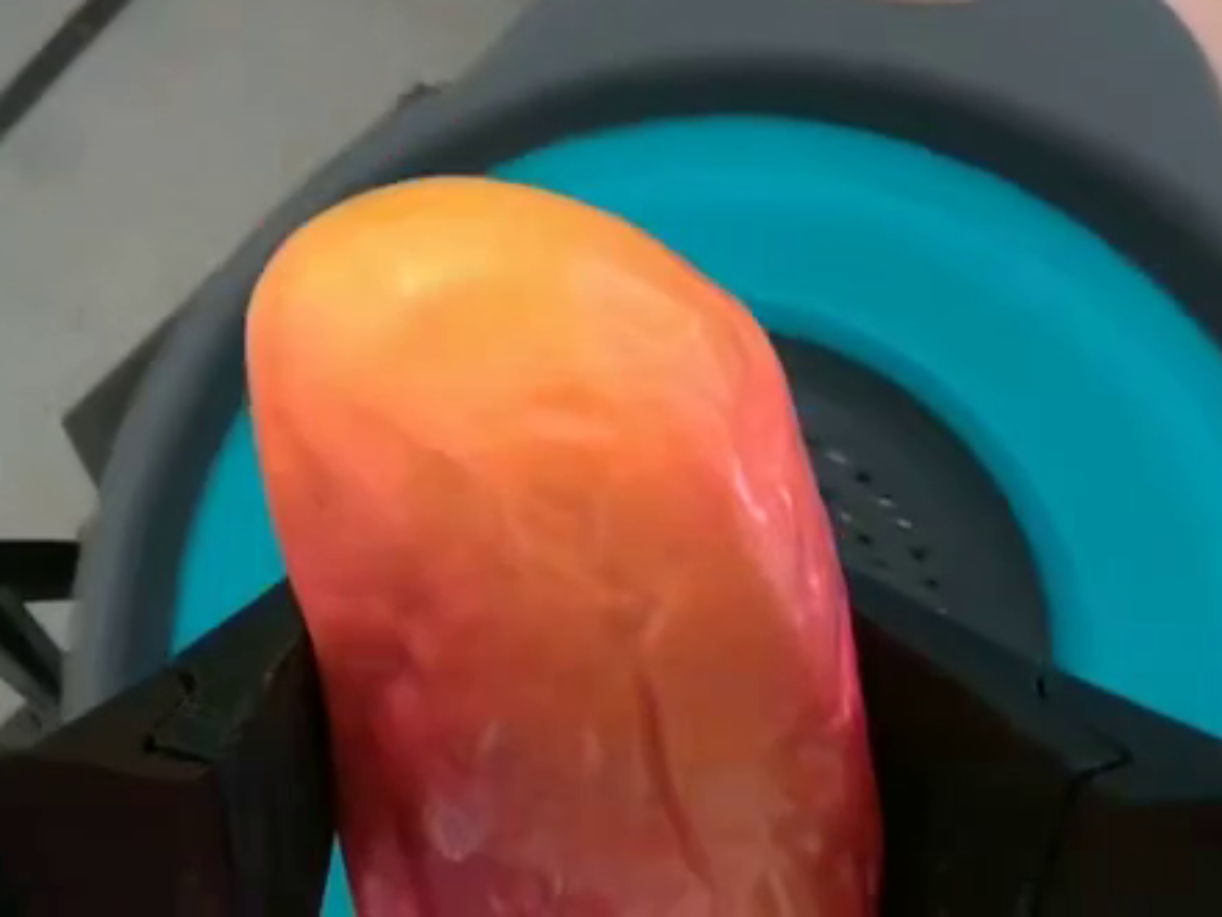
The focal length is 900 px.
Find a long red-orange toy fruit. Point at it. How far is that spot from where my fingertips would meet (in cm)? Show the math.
Where the fingertips would meet: at (576, 583), depth ≈ 11.0 cm
Long red-orange toy fruit: at (551, 515), depth ≈ 7.7 cm
Forward = object depth - fingertip depth = 7.7 - 11.0 = -3.3 cm
Right of the fingertips ≈ -0.5 cm
Down from the fingertips ≈ -1.1 cm
Total distance = sqrt(forward^2 + right^2 + down^2) = sqrt((-3.3)^2 + (-0.5)^2 + (-1.1)^2) = 3.5 cm
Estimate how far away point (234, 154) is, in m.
1.337
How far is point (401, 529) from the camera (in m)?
0.079
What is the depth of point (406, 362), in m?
0.079
